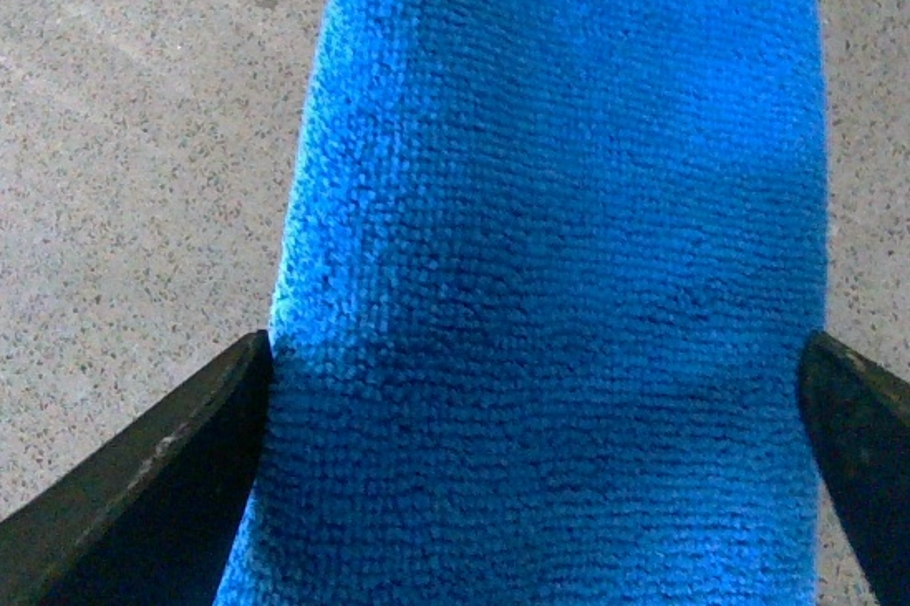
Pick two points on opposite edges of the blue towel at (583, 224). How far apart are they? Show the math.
Real size ≈ 9.3 cm
Opposite edges: (287, 215), (825, 233)
Size in the image = √((825 − 287)² + (233 − 215)²) = 538 px
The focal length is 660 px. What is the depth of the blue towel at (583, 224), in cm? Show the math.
Depth = focal length × real size / size in the image = 660 × 9.3 / 538 = 11.4 cm
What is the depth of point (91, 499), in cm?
6.5
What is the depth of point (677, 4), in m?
0.121
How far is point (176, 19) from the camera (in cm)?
35.9
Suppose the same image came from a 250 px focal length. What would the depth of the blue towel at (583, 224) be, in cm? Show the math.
Depth = focal length × real size / size in the image = 250 × 9.3 / 538 = 4.3 cm
